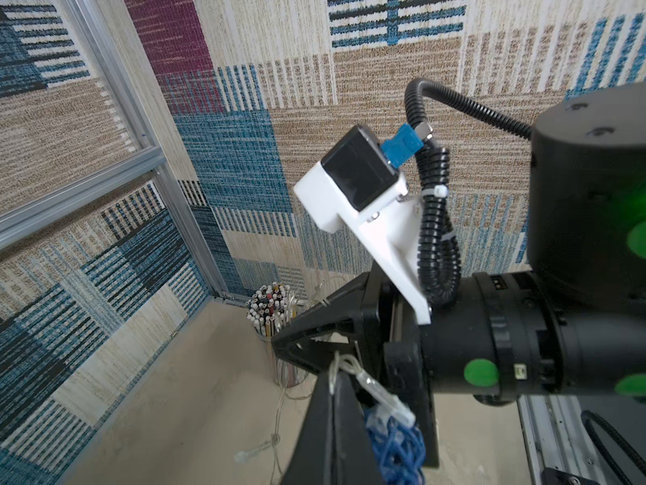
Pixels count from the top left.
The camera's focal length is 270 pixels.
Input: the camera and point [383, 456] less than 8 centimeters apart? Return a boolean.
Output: True
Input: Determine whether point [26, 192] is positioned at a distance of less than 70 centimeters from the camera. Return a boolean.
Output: True
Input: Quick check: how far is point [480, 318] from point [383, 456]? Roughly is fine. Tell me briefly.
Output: About 9 centimeters, straight-line.
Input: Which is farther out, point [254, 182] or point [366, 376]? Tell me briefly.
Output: Point [254, 182], by depth.
